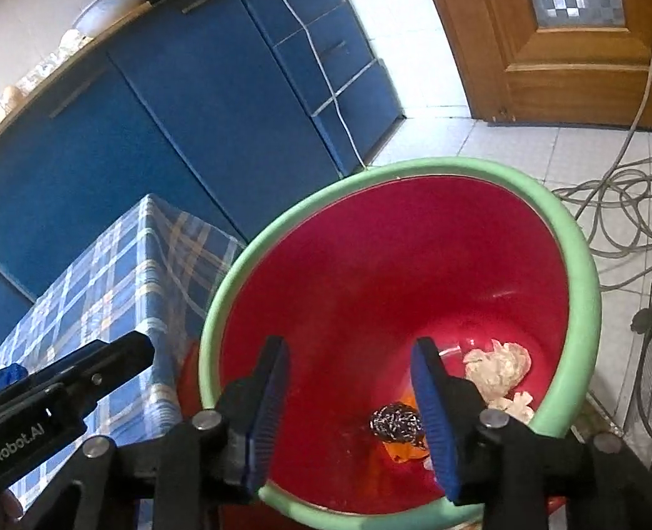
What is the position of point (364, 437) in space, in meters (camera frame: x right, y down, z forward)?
(0.037, 0.180, 0.370)

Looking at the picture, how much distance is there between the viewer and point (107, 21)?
0.62 meters

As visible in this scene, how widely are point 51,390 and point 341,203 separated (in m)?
0.24

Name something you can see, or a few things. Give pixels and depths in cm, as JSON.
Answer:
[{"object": "steel scourer", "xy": [397, 423], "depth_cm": 36.2}]

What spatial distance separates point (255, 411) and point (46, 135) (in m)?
0.79

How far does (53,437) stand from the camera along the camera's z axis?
0.10m

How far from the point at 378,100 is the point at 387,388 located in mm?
1100

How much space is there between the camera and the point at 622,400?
490 millimetres

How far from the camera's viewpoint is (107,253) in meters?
0.41

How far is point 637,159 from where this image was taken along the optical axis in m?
0.76

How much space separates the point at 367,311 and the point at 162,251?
219 mm

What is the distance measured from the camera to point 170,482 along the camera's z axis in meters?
0.06

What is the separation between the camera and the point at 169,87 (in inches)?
29.41

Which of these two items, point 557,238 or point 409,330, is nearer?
point 557,238

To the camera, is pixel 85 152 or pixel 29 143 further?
pixel 85 152

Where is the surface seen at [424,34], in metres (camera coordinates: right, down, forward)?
(0.307, -0.736, 1.037)

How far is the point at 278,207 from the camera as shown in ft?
3.48
